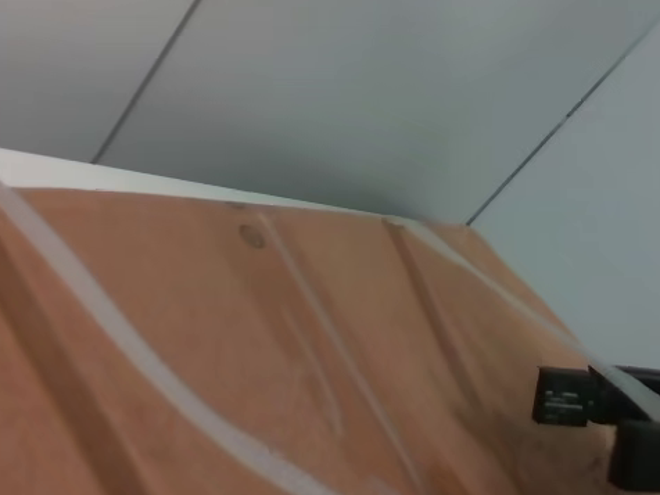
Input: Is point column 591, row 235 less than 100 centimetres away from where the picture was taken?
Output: Yes
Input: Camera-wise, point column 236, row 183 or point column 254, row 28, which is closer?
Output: Point column 254, row 28
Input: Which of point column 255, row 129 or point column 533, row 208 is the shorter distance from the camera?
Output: Point column 255, row 129
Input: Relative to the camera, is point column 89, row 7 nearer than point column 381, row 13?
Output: Yes
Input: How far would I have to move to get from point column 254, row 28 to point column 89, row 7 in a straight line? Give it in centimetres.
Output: About 12.4 centimetres
